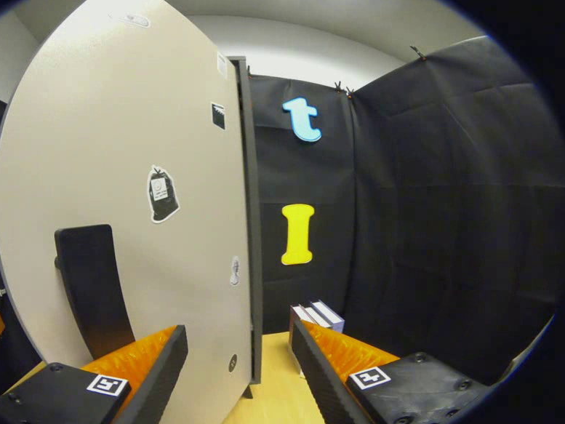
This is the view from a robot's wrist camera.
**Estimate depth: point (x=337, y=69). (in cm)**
117.5 cm or so.

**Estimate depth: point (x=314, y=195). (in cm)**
104.9 cm or so.

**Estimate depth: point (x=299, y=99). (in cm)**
103.8 cm or so.

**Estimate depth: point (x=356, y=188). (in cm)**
112.9 cm or so.

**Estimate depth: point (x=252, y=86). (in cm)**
95.3 cm or so.

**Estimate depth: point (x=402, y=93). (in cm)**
76.6 cm or so.

